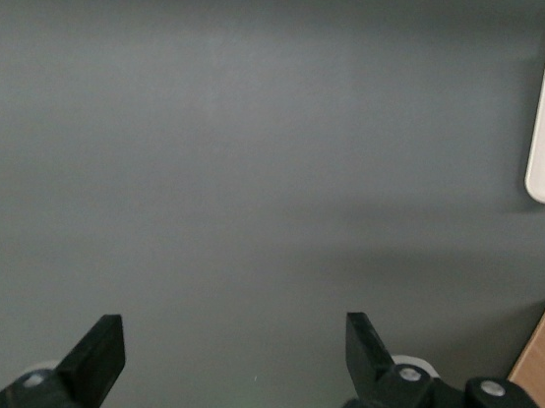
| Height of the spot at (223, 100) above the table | 0.000 metres |
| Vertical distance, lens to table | 0.603 metres |
